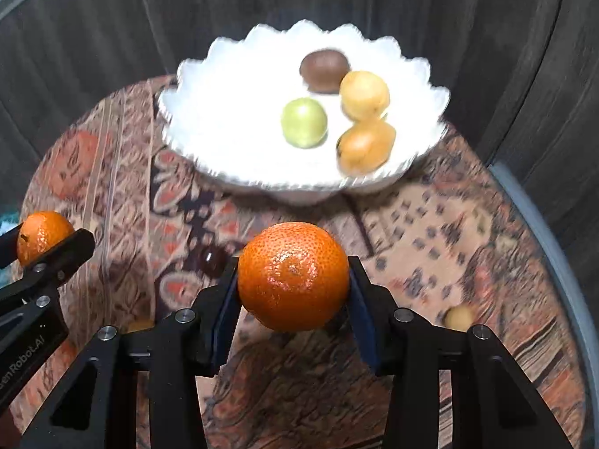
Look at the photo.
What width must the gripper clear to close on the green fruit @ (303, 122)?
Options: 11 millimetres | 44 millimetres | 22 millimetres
44 millimetres
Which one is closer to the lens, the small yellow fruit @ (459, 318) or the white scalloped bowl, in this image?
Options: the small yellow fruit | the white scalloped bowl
the small yellow fruit
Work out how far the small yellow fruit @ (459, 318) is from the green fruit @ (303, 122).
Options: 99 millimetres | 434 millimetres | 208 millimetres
208 millimetres
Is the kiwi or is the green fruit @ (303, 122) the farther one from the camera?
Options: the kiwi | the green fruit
the kiwi
